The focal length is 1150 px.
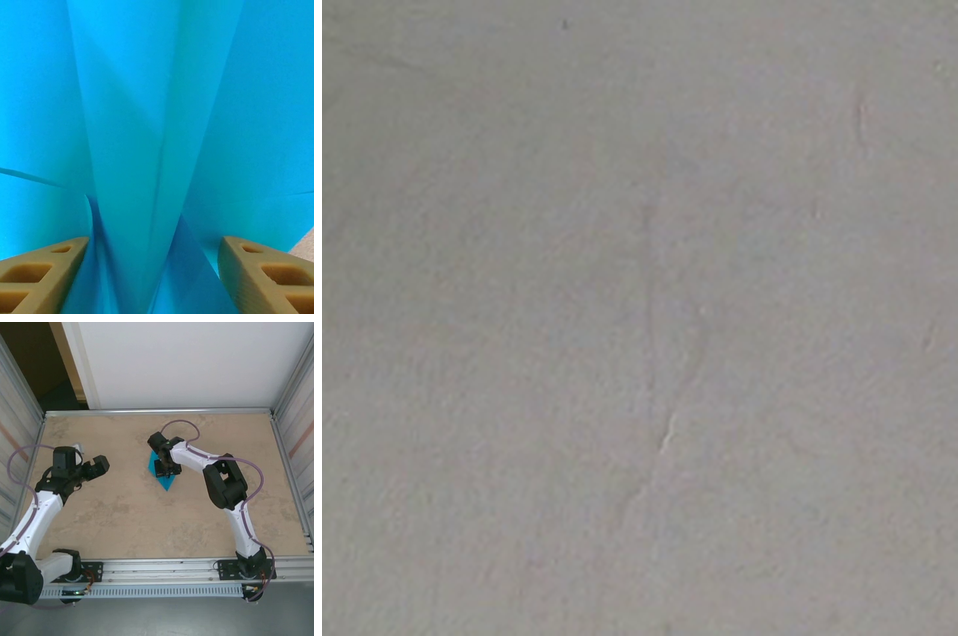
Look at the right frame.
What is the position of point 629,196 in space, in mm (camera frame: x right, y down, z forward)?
(-2, -31, 292)

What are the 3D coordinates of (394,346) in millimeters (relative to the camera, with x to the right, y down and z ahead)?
(-54, 6, 260)

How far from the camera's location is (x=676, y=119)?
0.30m

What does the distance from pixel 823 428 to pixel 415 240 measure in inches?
4.43

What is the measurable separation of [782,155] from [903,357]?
64 millimetres

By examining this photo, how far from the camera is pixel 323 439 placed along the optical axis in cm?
25.0

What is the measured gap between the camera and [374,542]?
0.25 meters

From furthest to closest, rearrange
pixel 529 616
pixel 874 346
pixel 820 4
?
pixel 820 4, pixel 874 346, pixel 529 616

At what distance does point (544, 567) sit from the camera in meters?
0.26

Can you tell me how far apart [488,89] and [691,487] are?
10.9 cm

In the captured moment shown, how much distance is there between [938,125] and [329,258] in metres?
0.18

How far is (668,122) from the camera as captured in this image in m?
0.30

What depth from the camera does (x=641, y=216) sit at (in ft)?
0.95

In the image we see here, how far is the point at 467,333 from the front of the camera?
0.27 meters

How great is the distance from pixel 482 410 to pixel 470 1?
0.10 meters

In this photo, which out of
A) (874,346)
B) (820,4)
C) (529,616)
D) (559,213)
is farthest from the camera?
(820,4)

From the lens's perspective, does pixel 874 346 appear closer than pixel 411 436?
No

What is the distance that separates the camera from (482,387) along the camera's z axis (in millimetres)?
265

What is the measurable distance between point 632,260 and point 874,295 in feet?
0.23

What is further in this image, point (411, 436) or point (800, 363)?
point (800, 363)

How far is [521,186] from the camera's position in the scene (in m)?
0.28

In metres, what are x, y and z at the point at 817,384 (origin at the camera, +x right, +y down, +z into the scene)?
(0.047, 0.017, 0.297)

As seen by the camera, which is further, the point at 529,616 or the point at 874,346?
the point at 874,346
